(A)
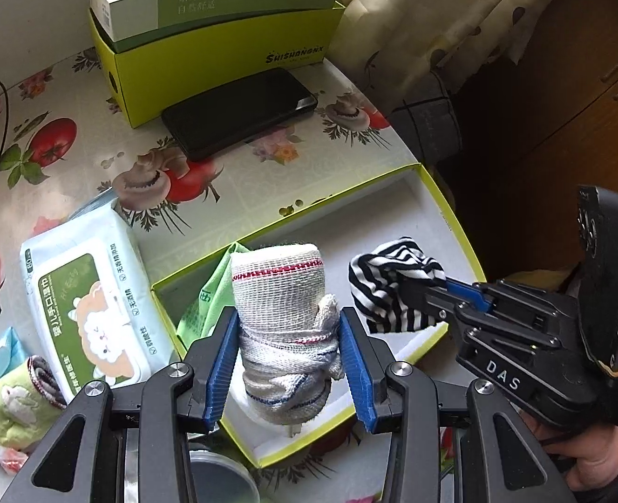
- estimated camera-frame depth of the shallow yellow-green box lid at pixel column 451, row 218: 11in
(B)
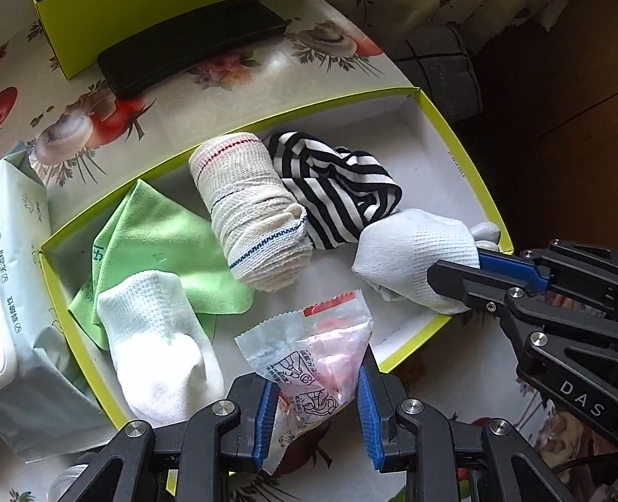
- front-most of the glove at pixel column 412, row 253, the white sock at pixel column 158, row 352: the white sock
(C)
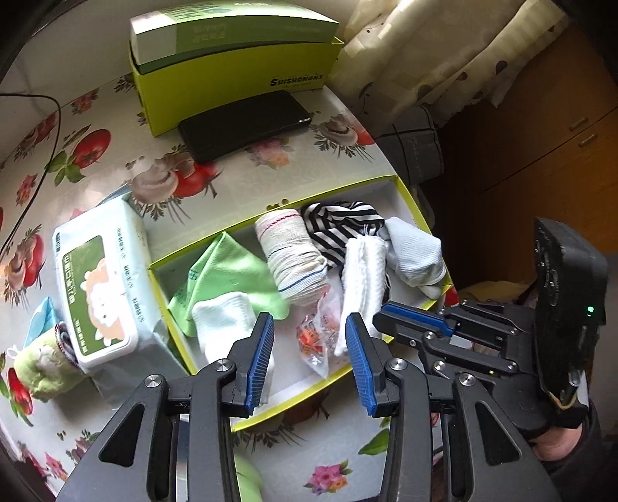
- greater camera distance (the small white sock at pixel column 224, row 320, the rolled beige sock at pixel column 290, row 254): the rolled beige sock
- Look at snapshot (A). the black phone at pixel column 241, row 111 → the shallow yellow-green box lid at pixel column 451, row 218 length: 10in
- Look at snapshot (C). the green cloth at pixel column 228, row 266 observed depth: 7in
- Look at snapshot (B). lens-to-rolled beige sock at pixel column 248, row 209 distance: 5in
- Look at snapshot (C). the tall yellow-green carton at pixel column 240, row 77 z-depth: 9in
